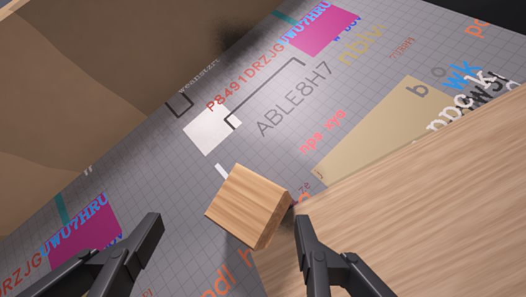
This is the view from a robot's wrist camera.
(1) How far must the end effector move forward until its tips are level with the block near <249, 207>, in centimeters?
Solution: 1.6 centimeters
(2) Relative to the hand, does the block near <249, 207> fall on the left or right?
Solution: right
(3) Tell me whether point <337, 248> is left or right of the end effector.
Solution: right
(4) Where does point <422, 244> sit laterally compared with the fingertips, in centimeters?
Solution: right by 13.4 centimeters
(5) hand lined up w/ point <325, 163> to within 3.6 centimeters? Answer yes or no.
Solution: no
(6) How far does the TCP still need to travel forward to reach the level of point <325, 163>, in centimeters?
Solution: 7.1 centimeters
